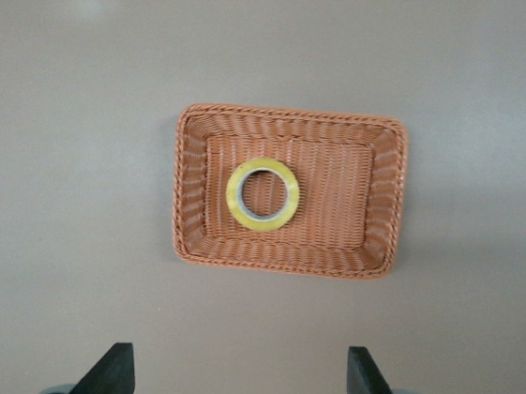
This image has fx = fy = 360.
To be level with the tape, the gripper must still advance 42.6 cm.
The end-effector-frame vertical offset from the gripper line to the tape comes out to 3.5 cm up.
